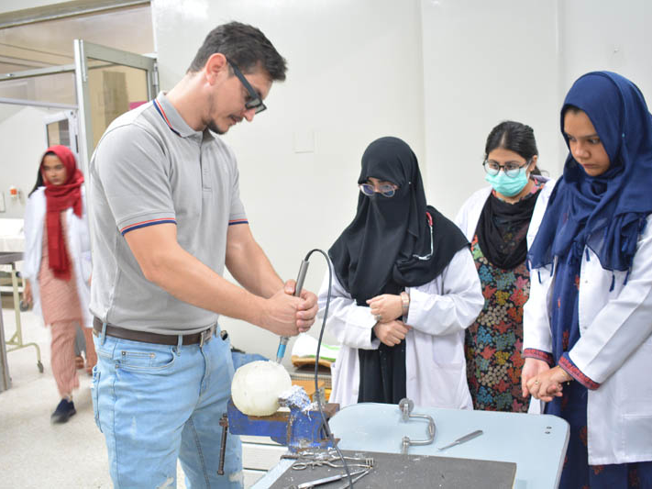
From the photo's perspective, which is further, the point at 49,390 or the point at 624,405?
the point at 49,390

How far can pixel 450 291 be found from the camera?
196cm

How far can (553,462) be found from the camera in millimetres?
1164

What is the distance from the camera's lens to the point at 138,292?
131 cm

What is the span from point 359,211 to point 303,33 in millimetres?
1905

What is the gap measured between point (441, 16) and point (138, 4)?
2040 millimetres

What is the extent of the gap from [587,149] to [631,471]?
79cm

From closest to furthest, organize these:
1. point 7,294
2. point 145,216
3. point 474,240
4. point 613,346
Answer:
point 145,216
point 613,346
point 474,240
point 7,294

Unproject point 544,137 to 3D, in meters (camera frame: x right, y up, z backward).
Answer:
(1.07, 0.52, -3.00)

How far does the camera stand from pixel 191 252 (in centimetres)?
135

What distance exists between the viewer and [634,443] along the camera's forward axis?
4.77 feet

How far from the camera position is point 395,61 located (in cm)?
338

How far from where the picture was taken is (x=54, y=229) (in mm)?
3578

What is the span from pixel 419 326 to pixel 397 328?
7cm

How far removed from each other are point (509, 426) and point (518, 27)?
7.37ft

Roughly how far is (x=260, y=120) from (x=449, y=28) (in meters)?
1.26

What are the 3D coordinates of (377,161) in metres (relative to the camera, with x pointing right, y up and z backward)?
(0.16, 0.26, -1.93)

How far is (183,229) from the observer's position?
134 cm

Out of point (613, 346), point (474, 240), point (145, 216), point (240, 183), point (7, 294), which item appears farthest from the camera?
point (7, 294)

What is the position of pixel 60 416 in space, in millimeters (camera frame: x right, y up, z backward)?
(-1491, -961, -3455)

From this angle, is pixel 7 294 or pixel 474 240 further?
pixel 7 294

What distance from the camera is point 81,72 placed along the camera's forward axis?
3341 millimetres

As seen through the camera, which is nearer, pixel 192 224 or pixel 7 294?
pixel 192 224
